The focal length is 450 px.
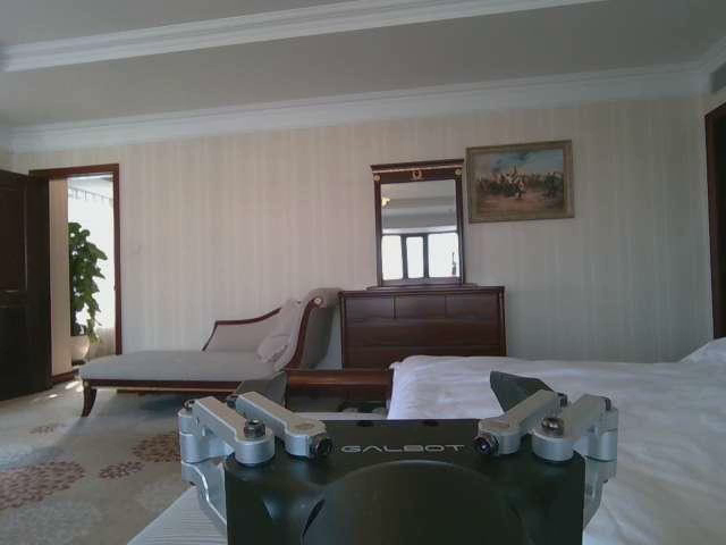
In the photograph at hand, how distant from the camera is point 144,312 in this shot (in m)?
3.97

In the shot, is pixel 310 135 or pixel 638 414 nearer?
pixel 638 414

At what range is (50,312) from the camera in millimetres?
4197

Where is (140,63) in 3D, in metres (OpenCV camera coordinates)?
(-1.530, -1.486, 3.039)

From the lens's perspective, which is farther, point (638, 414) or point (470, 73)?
point (470, 73)

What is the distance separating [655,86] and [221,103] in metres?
3.43

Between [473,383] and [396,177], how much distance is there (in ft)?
8.50

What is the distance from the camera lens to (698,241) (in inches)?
130.01

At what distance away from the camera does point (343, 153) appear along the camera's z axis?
3730 millimetres

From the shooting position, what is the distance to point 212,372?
10.329 ft

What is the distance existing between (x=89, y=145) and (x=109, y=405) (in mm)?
2342

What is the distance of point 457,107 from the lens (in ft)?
11.76

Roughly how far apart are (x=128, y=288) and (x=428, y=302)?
2.70 metres

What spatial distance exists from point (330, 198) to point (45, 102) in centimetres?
243.7

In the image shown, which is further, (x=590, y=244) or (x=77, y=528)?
(x=590, y=244)

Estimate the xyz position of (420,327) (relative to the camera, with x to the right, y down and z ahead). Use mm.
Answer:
(399, 336, 3143)

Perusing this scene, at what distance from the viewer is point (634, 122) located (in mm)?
3380

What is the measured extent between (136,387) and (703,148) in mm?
4554

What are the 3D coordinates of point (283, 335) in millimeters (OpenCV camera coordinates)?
(-582, 403, 3238)

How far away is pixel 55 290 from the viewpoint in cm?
426.6

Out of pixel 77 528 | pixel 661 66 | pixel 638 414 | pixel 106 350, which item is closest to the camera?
pixel 638 414

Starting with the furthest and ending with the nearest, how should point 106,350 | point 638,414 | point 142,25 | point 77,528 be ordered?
point 106,350 → point 142,25 → point 77,528 → point 638,414

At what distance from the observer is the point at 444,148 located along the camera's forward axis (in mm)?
3605
